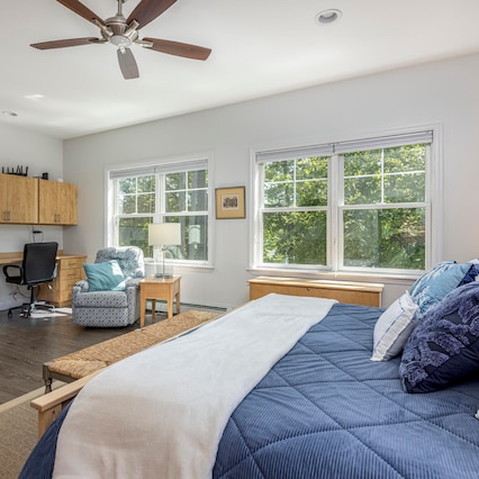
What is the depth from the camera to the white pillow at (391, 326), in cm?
134.6
